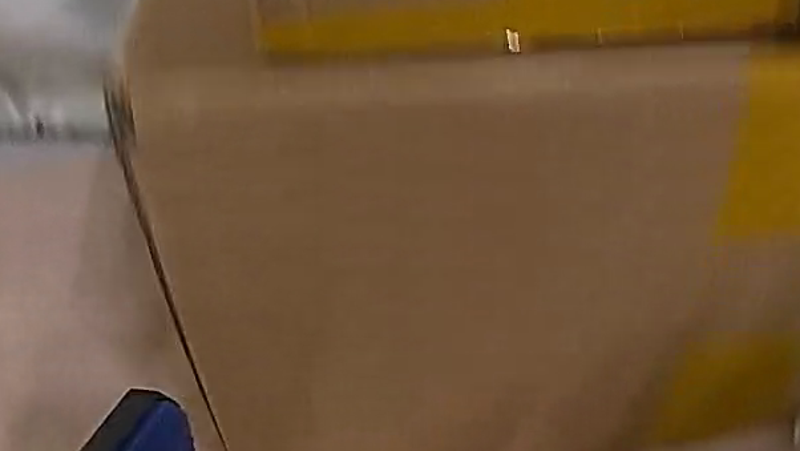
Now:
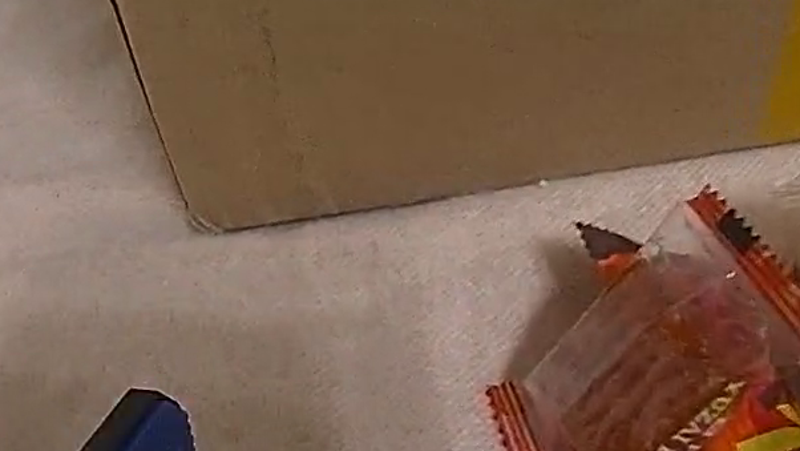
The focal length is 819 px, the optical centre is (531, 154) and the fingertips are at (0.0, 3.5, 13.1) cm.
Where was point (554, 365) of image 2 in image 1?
out of view
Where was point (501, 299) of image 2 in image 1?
out of view
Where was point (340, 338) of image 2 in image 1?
out of view
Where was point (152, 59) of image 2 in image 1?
[215, 389]
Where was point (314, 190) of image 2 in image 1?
out of view
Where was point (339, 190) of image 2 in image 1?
out of view
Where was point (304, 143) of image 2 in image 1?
out of view
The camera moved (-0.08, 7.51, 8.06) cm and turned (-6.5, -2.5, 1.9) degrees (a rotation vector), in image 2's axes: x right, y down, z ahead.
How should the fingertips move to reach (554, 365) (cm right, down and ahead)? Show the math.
Match in image 1: out of view, so can't triangulate
Depth ≈ 14.1 cm
Right of the camera = (x - centre x) · depth / focal length = (554 - 531) · 14.1 / 819 = 0.4 cm
Down from the camera = (y - centre y) · depth / focal length = (365 - 154) · 14.1 / 819 = 3.6 cm
Offset = (right, down, depth) - fingertips = (0.4, 3.6, 14.1) - (0.0, 3.5, 13.1) = (0.4, 0.1, 1.0) cm
Between the fingers? maybe
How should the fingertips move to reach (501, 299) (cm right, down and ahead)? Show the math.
Match in image 1: out of view, so can't triangulate
Depth ≈ 16.9 cm
Right of the camera = (x - centre x) · depth / focal length = (501 - 531) · 16.9 / 819 = -0.6 cm
Down from the camera = (y - centre y) · depth / focal length = (299 - 154) · 16.9 / 819 = 3.0 cm
Offset = (right, down, depth) - fingertips = (-0.6, 3.0, 16.9) - (0.0, 3.5, 13.1) = (-0.6, -0.5, 3.8) cm
Between the fingers? no
